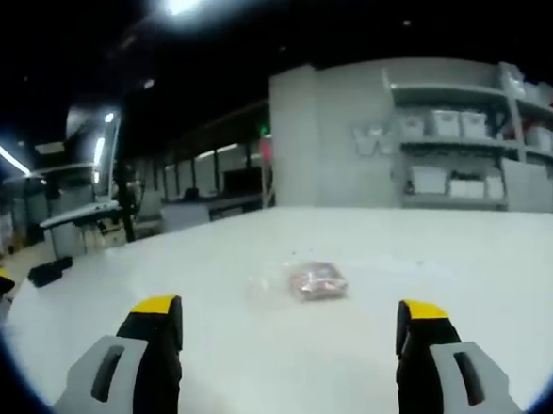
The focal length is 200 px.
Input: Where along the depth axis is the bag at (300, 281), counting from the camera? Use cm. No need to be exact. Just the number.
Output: 23
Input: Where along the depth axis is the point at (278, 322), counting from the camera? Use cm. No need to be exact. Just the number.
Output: 18
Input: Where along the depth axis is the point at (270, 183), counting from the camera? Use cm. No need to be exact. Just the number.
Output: 273
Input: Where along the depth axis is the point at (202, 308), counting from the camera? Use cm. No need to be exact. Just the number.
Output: 21
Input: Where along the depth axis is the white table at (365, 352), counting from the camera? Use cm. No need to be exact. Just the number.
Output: 12
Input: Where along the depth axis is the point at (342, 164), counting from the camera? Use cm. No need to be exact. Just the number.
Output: 249
